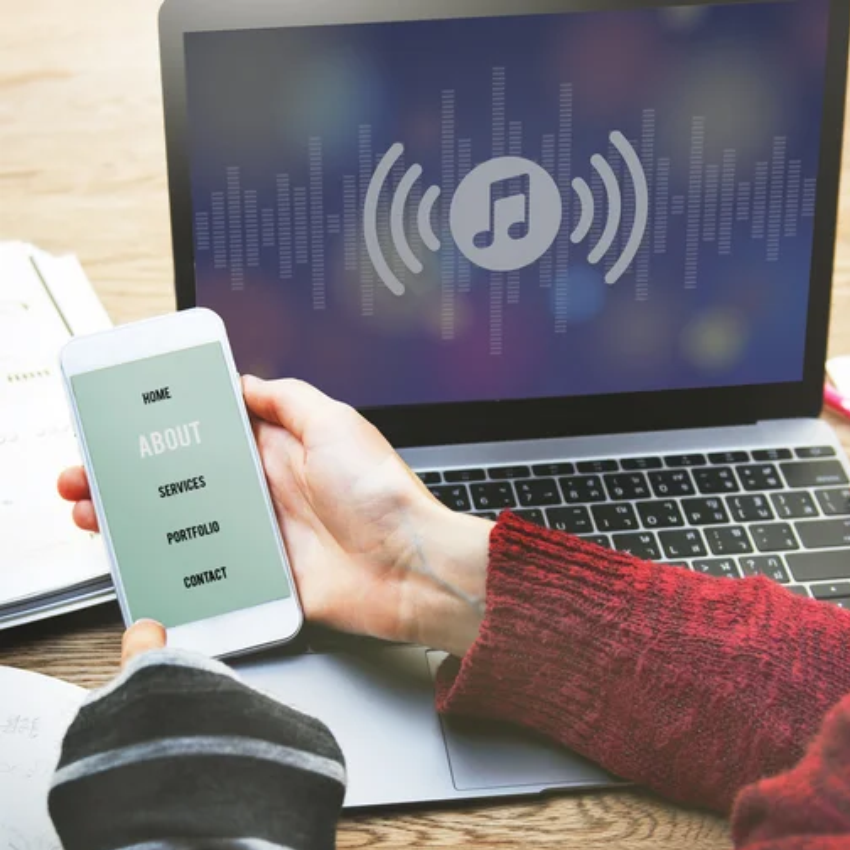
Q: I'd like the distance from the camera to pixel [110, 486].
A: 77.4 centimetres.
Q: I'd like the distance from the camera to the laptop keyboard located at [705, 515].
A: 83.0 centimetres.
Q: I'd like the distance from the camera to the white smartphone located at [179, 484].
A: 77.8 centimetres.
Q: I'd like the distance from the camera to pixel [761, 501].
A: 83.8 centimetres.
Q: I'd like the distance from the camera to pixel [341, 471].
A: 79.7 centimetres.
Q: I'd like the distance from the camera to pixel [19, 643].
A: 78.0 centimetres.
